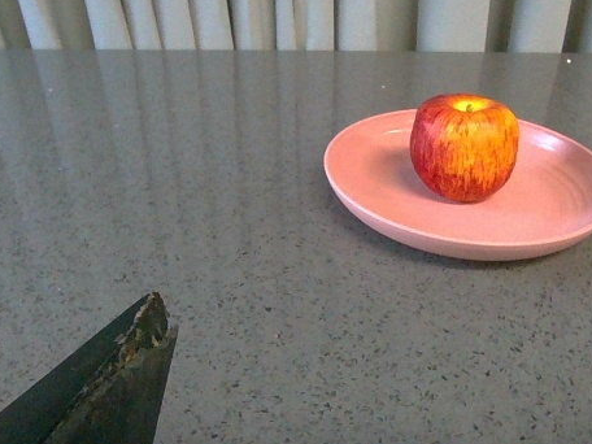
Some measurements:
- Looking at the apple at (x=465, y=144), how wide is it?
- 7 centimeters.
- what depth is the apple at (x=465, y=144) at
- 32 centimeters.
